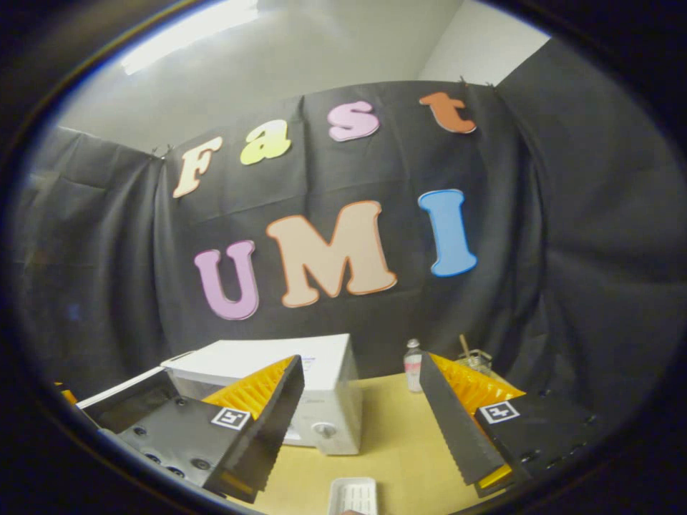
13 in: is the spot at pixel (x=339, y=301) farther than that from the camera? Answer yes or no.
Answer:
yes
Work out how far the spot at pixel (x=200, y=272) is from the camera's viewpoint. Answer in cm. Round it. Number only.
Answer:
79
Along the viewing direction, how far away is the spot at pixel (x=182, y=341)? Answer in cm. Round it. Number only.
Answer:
80
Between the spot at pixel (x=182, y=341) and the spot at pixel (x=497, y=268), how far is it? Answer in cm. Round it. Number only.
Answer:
132
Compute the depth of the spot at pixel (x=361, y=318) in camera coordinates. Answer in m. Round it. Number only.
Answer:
0.68
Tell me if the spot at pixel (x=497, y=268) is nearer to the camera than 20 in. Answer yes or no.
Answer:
no
